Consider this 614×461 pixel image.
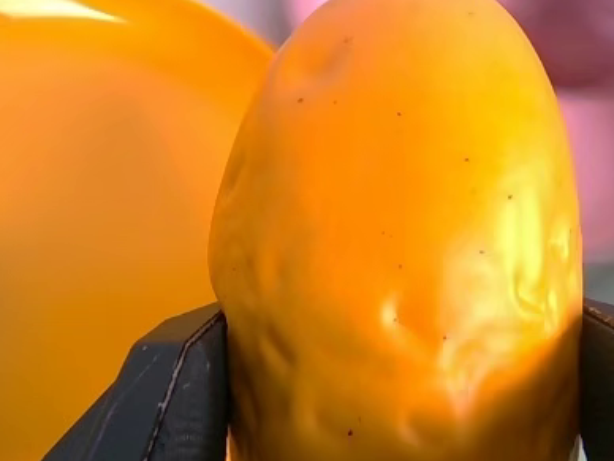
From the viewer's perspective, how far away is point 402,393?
2.86 inches

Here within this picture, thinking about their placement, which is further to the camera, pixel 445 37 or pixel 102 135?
pixel 102 135

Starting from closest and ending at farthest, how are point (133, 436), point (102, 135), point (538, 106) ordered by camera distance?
point (133, 436) < point (538, 106) < point (102, 135)

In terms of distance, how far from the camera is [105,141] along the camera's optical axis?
0.21 meters

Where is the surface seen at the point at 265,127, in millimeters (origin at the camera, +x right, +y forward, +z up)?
(-6, 88, 14)

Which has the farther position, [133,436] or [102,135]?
[102,135]

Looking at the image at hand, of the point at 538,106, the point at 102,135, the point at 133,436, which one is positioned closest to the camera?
the point at 133,436

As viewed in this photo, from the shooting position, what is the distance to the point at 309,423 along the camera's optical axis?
7.7 cm

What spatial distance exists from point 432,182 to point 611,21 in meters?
0.26

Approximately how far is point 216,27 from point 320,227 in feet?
0.58

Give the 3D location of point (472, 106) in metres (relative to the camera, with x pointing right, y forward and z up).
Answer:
(0.021, 0.080, 0.016)

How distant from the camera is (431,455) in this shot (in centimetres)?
7.3

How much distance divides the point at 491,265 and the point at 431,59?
2.8cm

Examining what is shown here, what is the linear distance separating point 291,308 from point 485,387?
1.01 inches

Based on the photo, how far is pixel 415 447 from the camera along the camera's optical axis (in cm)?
7.3

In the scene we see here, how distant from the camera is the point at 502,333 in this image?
0.246 feet

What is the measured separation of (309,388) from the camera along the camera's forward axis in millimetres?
77

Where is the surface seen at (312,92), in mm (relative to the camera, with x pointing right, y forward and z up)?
(1, 85, 18)

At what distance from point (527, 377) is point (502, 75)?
0.04 metres

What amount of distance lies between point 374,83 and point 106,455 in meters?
0.06

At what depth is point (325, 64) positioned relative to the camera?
87 mm

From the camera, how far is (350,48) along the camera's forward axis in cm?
8.6

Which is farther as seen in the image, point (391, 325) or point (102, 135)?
point (102, 135)
